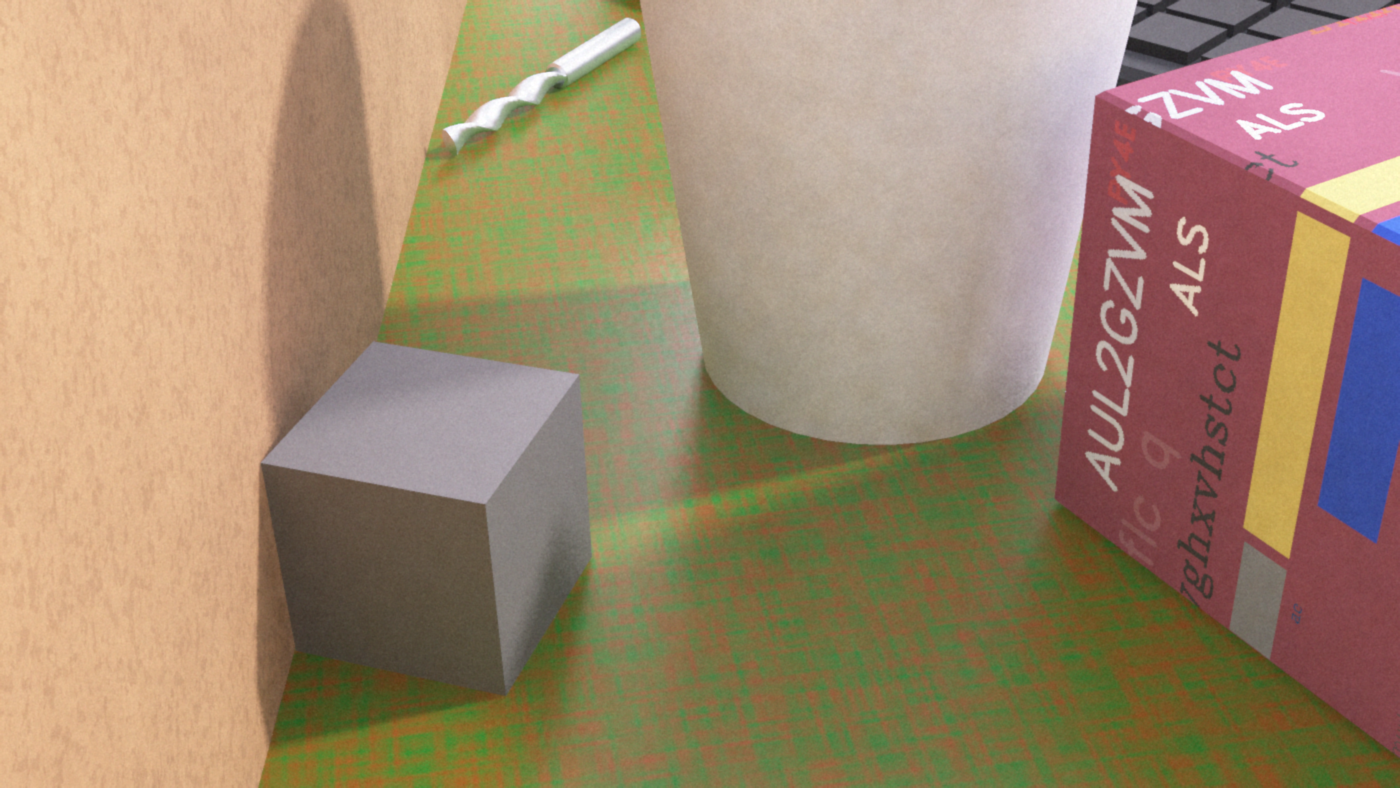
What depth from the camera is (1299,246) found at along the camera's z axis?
210 millimetres

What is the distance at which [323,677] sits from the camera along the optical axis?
23.9 centimetres

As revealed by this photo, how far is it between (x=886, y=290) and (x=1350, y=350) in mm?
73

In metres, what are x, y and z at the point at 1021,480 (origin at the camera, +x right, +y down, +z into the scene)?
(0.048, 0.013, 0.273)

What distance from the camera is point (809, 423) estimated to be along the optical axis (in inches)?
11.12

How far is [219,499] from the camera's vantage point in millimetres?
208

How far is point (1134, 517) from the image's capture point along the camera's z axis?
252 millimetres

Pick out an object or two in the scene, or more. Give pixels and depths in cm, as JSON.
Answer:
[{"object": "cube", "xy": [432, 514], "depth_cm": 22.2}]

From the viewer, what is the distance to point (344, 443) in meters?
0.231

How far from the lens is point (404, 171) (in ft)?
1.138

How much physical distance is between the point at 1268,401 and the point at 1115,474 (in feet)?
0.113

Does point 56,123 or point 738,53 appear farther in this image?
point 738,53

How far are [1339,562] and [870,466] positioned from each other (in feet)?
0.254

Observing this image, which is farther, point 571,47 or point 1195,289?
point 571,47

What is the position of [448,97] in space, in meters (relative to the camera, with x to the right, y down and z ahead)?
(-0.055, -0.065, 0.400)

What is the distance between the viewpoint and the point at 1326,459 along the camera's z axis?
0.711 feet

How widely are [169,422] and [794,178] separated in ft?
0.328

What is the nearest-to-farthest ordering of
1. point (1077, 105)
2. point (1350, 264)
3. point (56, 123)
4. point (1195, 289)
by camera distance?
point (56, 123) → point (1350, 264) → point (1195, 289) → point (1077, 105)
